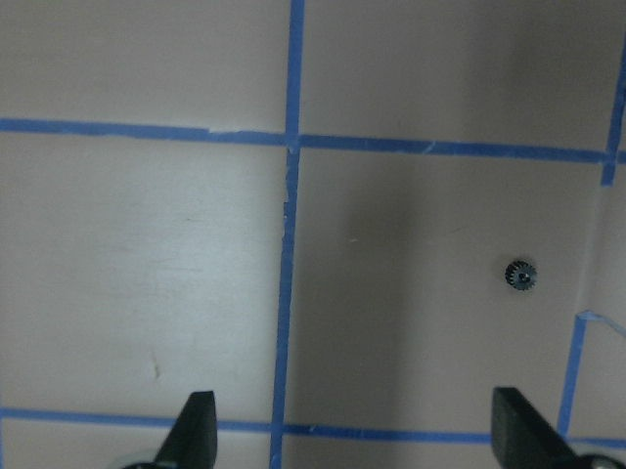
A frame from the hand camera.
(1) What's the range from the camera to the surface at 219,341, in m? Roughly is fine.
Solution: about 0.33 m
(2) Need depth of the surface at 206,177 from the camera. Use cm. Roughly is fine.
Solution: about 31 cm
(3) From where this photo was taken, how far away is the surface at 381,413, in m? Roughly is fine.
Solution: about 0.34 m
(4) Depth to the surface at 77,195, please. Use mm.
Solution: about 308 mm
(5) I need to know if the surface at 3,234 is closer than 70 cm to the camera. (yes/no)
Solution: yes
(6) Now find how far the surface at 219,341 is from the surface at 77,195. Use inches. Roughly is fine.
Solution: about 6 in
